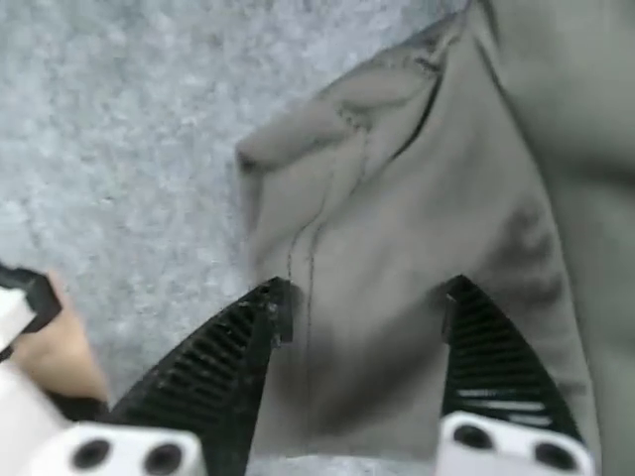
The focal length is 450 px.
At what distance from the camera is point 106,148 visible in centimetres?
11.2

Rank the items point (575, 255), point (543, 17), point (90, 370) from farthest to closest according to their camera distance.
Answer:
point (90, 370), point (575, 255), point (543, 17)

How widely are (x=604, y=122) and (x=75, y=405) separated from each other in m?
0.176

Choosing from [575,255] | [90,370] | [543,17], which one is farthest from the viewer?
[90,370]

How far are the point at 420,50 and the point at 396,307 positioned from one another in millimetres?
65

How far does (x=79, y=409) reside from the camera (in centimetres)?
15.6

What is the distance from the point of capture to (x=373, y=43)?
0.098 m

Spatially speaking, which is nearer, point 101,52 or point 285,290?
point 101,52

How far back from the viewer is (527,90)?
0.098m

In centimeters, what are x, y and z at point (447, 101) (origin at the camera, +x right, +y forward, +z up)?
(3.0, 10.1, 2.9)

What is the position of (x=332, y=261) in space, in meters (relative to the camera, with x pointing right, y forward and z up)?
(0.006, 0.120, -0.008)

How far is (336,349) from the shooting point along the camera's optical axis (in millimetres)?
131

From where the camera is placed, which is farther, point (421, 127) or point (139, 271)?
point (139, 271)

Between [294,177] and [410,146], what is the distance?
29 mm

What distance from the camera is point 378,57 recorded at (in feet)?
0.324

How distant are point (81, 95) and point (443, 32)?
83mm

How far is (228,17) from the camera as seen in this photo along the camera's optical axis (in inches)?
3.82

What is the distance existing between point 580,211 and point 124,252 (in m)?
0.118

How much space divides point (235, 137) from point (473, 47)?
5.7cm

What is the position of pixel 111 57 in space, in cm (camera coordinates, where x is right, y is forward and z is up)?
(-4.5, 10.2, 3.9)

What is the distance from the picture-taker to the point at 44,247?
0.126 meters

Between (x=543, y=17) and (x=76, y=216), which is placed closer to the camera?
(x=543, y=17)

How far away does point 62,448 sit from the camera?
0.236 feet
